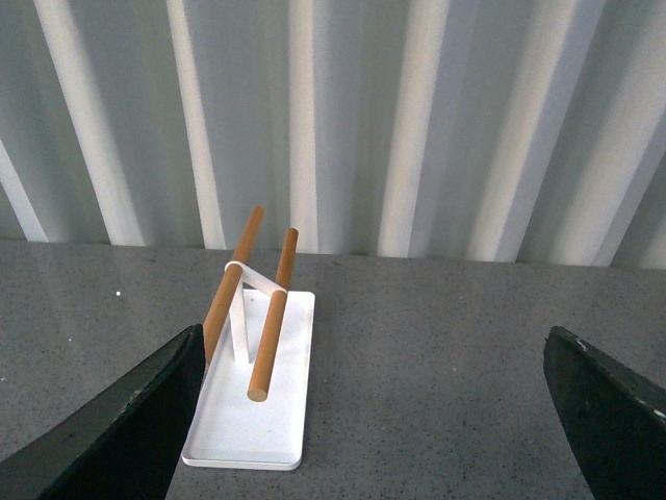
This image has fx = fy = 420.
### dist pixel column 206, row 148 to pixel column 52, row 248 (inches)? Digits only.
12.8

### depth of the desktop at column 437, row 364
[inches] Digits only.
19.1

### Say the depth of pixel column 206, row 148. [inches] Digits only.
22.6

